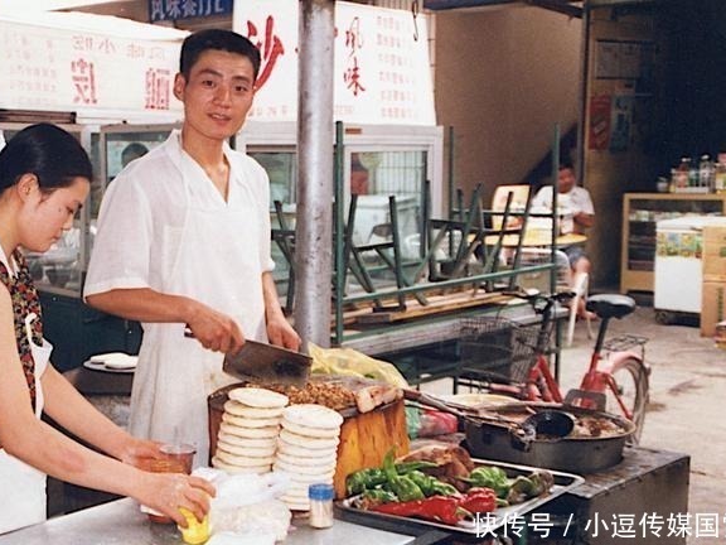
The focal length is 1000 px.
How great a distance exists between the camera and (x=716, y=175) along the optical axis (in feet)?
38.8

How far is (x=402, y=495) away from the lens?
2.59 meters

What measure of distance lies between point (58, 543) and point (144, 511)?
0.71 ft

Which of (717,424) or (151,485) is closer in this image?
(151,485)

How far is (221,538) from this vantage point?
224 cm

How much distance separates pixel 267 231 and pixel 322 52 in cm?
71

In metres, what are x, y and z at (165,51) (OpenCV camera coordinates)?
(-1.46, -1.63, 7.41)

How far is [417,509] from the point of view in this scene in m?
2.53

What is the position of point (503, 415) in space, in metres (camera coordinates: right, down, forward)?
(0.50, 0.51, 3.61)

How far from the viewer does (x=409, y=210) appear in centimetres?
663

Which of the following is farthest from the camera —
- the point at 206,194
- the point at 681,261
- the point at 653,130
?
the point at 653,130

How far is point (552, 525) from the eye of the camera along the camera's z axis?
2.83m

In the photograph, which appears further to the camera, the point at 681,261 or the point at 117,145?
the point at 681,261

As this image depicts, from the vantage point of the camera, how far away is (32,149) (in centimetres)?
234

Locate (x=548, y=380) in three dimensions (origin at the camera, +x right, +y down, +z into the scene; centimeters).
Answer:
(109, 63, 590)

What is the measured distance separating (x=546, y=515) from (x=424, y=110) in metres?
3.03

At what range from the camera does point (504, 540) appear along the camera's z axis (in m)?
2.65

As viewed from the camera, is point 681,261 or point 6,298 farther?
point 681,261

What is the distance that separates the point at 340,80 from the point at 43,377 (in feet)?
9.72

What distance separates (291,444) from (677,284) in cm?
939

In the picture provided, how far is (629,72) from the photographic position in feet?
43.8

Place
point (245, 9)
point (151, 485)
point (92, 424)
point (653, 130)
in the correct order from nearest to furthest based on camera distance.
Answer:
point (151, 485) → point (92, 424) → point (245, 9) → point (653, 130)

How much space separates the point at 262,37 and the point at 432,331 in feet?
6.09
